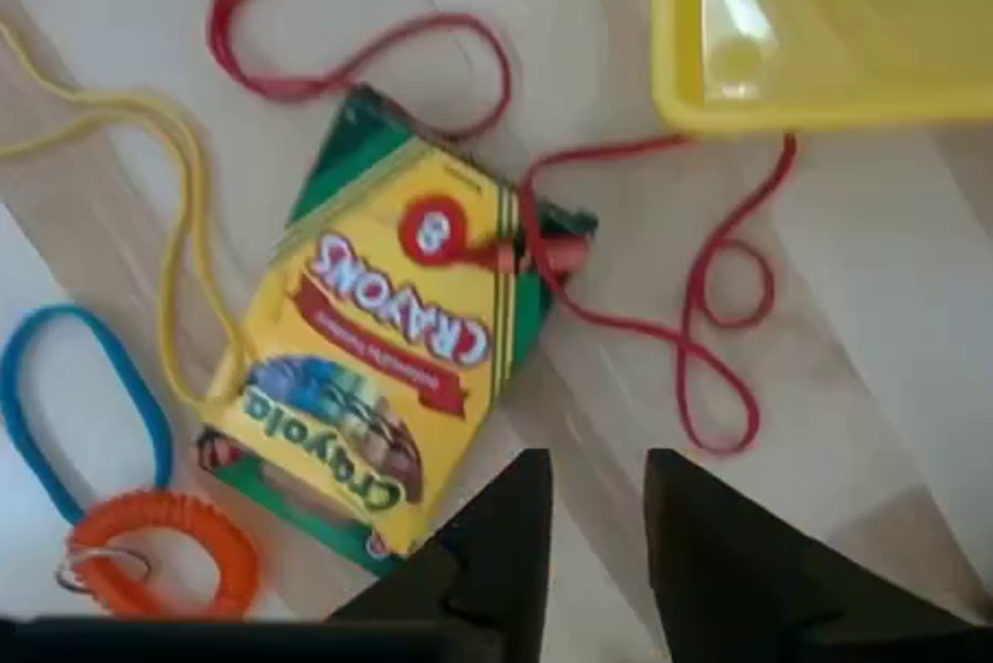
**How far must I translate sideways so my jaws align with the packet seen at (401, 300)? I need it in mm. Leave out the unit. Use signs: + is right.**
-43

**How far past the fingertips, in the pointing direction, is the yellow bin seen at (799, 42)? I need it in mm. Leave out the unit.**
94

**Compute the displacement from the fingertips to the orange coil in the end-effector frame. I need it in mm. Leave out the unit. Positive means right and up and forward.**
[-126, -58, +79]

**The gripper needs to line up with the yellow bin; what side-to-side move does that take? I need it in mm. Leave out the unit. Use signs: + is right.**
+55

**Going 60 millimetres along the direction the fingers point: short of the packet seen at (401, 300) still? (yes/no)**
Yes

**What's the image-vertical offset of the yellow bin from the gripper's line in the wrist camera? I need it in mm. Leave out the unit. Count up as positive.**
+67

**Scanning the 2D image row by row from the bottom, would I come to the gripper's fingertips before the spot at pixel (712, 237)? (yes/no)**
Yes

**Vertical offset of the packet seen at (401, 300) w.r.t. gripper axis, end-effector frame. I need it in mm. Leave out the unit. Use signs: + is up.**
+6

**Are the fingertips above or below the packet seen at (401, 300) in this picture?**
Below

